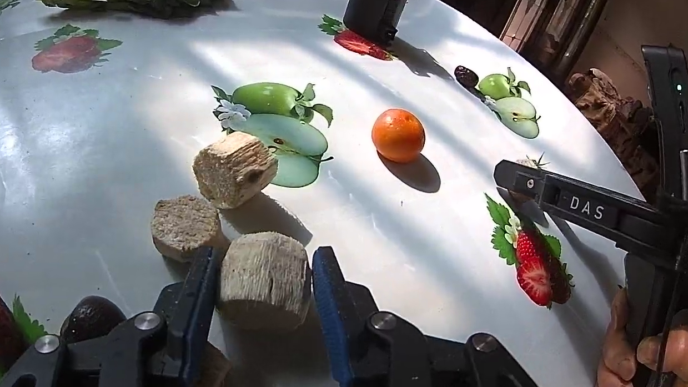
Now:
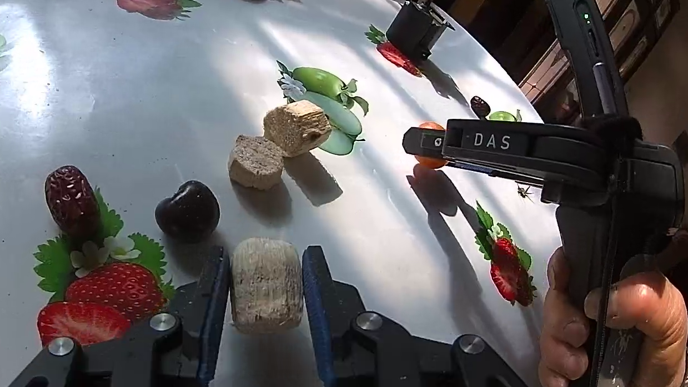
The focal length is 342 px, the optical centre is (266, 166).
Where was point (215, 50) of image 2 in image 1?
[137, 93]
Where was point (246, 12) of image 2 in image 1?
[175, 37]
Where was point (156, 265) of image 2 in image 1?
hidden
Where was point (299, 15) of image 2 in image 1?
[237, 25]
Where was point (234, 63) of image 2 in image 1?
[160, 102]
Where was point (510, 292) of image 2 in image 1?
[543, 294]
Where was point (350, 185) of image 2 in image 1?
[321, 224]
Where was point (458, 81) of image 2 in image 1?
[435, 54]
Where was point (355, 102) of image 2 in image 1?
[315, 112]
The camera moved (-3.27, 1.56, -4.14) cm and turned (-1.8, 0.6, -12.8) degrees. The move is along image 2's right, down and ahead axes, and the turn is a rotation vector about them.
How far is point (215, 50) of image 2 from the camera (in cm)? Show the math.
In image 1: (137, 93)
Lens distortion: too large to triangulate
Depth: about 24.0 cm
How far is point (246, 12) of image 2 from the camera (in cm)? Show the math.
In image 1: (175, 37)
Lens distortion: too large to triangulate
Depth: about 29.4 cm
